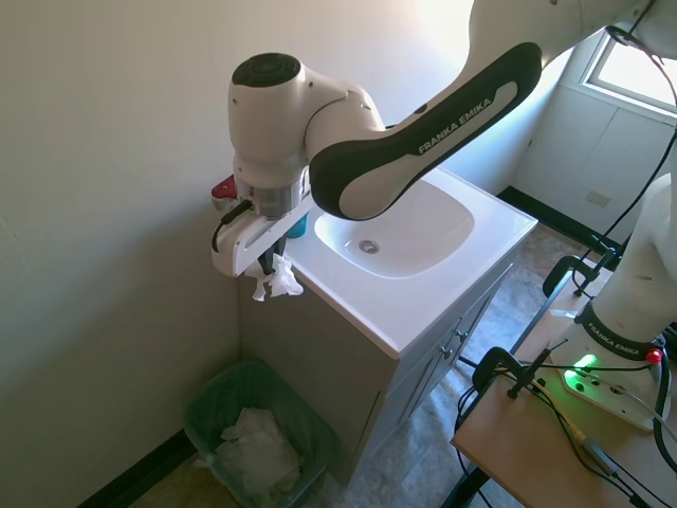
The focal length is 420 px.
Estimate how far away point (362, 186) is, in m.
0.41
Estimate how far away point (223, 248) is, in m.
0.52
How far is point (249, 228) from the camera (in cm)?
52.7
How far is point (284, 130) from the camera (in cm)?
44.5
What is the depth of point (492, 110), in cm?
40.6
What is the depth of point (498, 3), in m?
0.40
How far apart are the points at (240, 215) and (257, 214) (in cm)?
2.7
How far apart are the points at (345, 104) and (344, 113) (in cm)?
1.8
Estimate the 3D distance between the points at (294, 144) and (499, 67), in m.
0.22
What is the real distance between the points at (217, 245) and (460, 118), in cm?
31.4
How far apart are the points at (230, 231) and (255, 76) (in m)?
0.18
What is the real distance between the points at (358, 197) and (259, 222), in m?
0.17
